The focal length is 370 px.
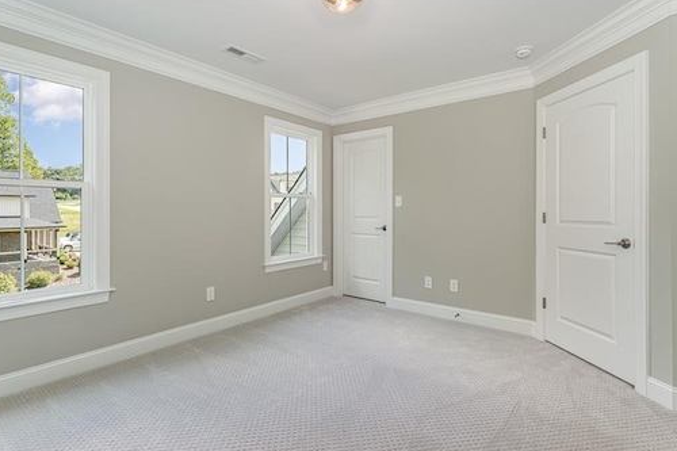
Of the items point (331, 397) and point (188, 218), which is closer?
point (331, 397)

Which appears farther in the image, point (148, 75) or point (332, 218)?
point (332, 218)

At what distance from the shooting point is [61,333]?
8.13 ft

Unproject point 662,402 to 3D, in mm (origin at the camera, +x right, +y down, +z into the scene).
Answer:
(1871, 1020, 2209)

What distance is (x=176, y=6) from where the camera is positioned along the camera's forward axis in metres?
2.20

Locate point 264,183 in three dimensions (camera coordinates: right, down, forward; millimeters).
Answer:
(-782, -449, 3864)

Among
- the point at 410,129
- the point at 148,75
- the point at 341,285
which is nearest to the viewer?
the point at 148,75

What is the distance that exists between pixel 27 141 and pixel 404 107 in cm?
335

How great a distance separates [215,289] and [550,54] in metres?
3.48

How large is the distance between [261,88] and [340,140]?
4.32 ft

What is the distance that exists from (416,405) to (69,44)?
324 centimetres

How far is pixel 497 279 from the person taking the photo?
11.8 feet

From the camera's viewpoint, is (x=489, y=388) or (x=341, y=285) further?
(x=341, y=285)

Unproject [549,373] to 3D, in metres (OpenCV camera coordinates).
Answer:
(1.46, 1.02, 2.64)

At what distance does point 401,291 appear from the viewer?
13.9ft

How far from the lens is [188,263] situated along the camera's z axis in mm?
3208

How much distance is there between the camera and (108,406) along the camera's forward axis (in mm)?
2145

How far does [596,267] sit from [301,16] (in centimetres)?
269

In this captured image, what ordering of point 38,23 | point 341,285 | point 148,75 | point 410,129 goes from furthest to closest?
1. point 341,285
2. point 410,129
3. point 148,75
4. point 38,23

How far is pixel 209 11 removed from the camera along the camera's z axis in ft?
7.45

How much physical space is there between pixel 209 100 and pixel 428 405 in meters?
2.98

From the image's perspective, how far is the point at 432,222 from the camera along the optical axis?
397cm

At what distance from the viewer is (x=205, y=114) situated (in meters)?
3.28
